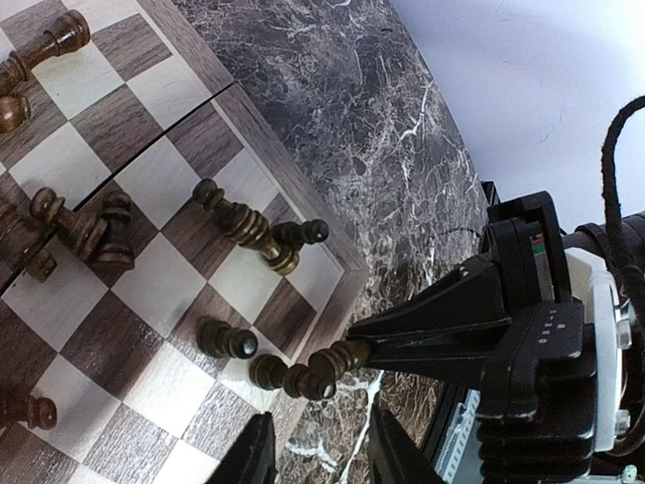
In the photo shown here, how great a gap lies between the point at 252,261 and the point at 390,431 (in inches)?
4.02

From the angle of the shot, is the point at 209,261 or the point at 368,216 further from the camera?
the point at 368,216

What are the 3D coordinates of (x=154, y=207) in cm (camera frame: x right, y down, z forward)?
(-6.3, -1.4, 12.7)

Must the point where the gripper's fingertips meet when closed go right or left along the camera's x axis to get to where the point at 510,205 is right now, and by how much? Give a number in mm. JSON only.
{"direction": "right", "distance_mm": 77}

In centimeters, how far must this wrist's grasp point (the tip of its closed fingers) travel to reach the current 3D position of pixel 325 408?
13.2

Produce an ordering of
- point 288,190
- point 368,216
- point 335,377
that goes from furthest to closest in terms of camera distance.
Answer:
point 368,216 > point 288,190 > point 335,377

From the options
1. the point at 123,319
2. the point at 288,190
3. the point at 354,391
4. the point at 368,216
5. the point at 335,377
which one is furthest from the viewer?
the point at 368,216

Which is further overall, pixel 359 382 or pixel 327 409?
pixel 359 382

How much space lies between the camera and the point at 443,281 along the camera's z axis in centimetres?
17.3

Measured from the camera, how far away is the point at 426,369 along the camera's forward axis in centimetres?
14.2

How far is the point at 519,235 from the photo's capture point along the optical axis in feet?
0.38

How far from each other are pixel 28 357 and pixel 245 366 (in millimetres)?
92

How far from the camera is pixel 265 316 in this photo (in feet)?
0.52

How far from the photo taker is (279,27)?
0.23m

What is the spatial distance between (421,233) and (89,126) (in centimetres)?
30.2

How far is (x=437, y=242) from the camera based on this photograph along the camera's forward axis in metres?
0.36

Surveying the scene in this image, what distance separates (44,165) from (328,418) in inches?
8.43

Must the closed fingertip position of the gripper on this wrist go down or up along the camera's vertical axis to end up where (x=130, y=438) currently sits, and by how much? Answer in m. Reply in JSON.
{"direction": "down", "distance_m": 0.020}

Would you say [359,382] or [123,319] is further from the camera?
[359,382]

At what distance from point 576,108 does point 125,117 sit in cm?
60.8

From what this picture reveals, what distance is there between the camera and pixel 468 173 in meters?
0.48

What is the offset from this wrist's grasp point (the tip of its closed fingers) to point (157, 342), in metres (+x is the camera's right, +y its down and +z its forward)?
(-0.063, -0.016, 0.028)

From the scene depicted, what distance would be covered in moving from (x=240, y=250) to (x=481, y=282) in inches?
4.08

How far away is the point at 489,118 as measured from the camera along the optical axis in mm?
510

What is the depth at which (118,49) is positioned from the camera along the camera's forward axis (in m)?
0.12

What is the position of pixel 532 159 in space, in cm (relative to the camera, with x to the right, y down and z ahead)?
(38.8, -14.8, 51.8)

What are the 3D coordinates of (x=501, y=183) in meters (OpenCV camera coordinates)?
(0.355, -0.114, 0.584)
